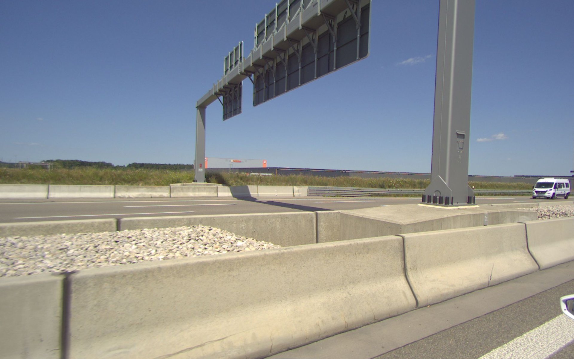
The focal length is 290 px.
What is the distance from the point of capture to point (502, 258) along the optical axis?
5028mm

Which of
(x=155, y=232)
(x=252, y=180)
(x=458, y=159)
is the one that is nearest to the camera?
(x=155, y=232)

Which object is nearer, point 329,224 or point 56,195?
point 329,224

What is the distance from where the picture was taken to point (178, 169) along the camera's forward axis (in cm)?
2598

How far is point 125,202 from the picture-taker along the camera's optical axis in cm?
1589

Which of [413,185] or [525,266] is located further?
[413,185]

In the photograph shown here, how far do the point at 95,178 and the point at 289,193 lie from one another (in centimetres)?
1522

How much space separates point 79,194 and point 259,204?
12091 mm

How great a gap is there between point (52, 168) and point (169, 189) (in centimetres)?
848

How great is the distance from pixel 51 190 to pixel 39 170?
403 centimetres

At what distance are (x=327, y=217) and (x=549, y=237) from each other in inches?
186

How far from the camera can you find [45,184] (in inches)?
714

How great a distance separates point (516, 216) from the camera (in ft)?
21.5

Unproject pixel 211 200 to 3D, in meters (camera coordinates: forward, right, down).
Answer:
(18.34, -4.82, 1.13)

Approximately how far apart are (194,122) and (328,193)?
13783 mm

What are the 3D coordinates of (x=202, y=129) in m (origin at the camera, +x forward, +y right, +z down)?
(24.90, -7.31, -4.25)

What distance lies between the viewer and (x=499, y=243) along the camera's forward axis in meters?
5.12

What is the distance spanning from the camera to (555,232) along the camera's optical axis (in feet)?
21.0

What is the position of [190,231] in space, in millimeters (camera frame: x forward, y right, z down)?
(3893, -1308, 632)

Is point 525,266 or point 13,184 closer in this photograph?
point 525,266

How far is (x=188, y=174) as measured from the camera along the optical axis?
25.6 meters

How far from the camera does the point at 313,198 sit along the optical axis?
22428 mm

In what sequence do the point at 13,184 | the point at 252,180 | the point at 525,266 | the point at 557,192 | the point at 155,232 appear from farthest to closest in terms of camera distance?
the point at 557,192
the point at 252,180
the point at 13,184
the point at 525,266
the point at 155,232
